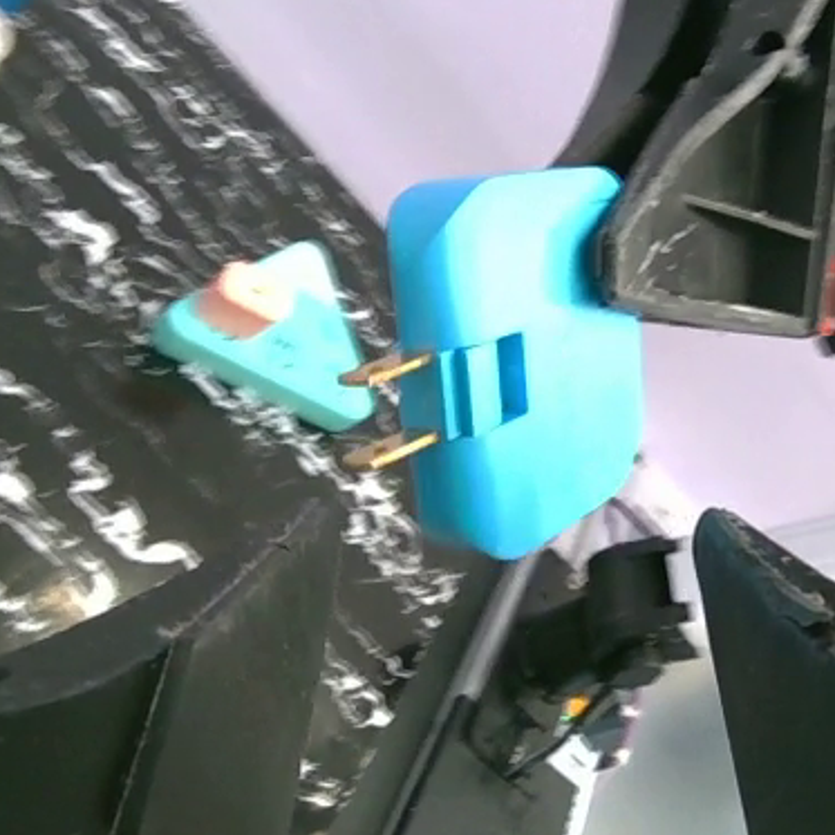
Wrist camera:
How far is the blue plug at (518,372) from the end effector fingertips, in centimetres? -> The straight-line distance between the gripper tips and the blue plug at (518,372) is 2.7 centimetres.
